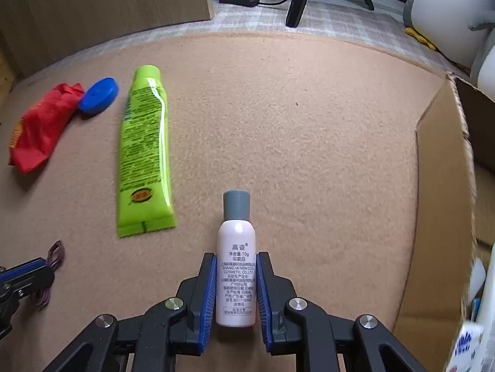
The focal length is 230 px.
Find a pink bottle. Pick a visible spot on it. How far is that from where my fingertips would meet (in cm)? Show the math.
Where the fingertips would meet: at (237, 263), depth ≈ 12.9 cm
Pink bottle: at (236, 277), depth ≈ 10.4 cm
Ahead = object depth − fingertip depth = 10.4 − 12.9 = -2.5 cm
Right of the fingertips ≈ 0.0 cm
Down from the fingertips ≈ 0.0 cm
Straight-line distance = √(ahead² + right² + down²) = √((-2.5)² + 0.0² + 0.0²) = 2.5 cm
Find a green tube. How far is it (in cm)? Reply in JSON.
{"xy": [146, 150], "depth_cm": 16.1}
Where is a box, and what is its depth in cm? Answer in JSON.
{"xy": [432, 202], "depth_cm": 10.2}
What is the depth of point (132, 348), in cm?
6.1
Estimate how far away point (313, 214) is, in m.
0.138
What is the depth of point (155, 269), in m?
0.140
